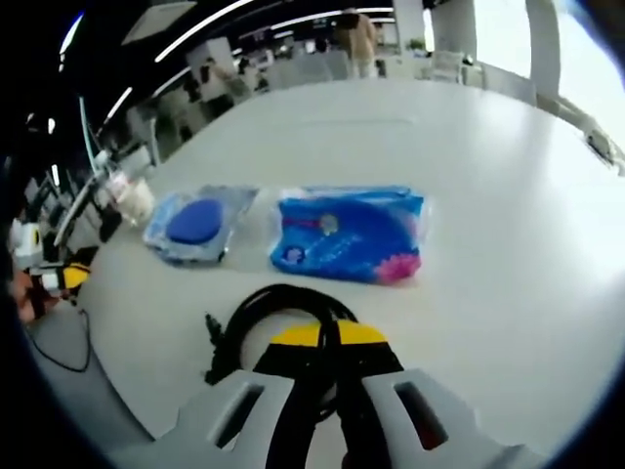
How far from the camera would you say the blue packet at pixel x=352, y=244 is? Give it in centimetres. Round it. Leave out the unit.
18
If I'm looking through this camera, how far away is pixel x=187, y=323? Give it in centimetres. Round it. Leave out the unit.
16
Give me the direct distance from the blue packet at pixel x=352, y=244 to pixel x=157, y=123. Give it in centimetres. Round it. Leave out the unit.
499
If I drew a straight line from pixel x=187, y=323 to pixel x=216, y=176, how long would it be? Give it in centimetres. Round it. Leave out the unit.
27
